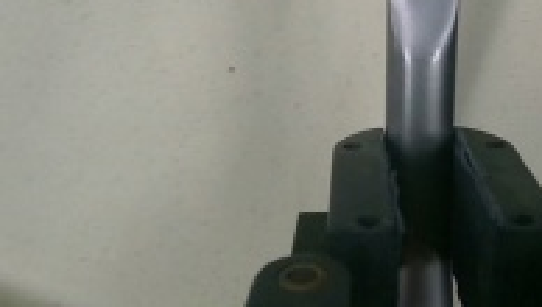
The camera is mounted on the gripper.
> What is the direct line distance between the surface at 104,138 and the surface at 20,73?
about 2.5 cm
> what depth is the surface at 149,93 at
about 15.6 cm
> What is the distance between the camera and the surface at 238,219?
about 15.5 cm
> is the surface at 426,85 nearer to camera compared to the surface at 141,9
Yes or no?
yes
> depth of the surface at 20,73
about 15.9 cm
